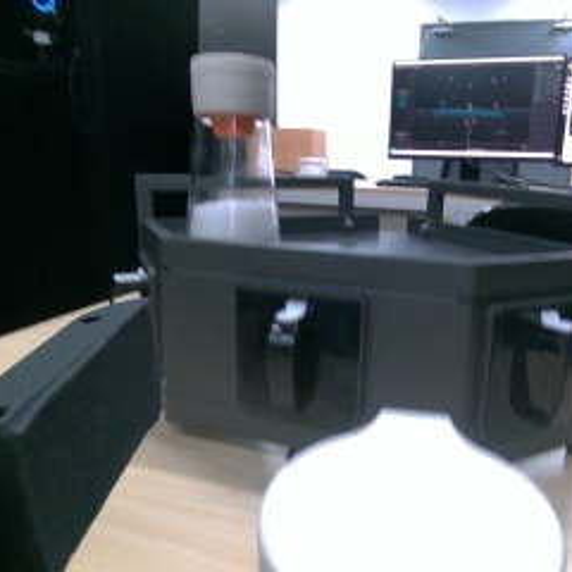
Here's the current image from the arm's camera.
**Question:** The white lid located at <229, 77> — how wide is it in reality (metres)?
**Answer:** approximately 0.042 m

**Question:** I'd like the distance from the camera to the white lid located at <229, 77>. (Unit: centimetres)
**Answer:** approximately 26.5 cm

